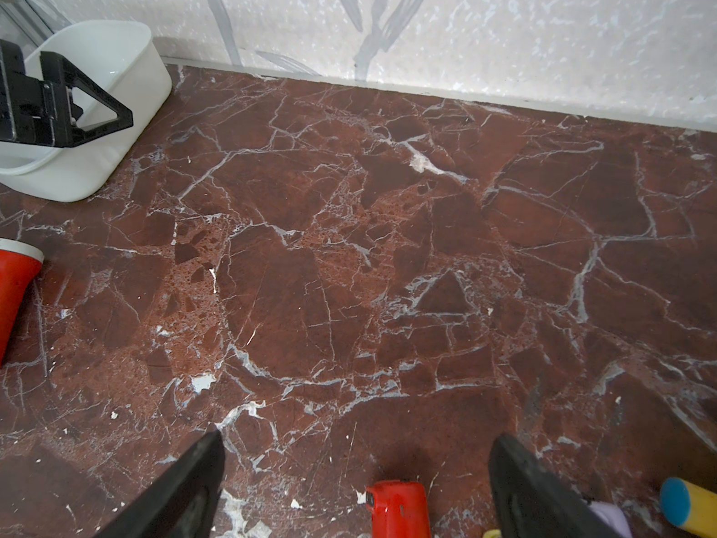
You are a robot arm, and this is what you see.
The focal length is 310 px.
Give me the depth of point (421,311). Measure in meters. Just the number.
0.270
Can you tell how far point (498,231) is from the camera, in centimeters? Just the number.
29.5
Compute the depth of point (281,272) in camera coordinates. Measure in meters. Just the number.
0.299
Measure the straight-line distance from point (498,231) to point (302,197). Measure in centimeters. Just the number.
20.3
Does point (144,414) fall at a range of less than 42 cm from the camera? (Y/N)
Y
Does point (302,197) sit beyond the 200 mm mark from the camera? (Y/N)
Y
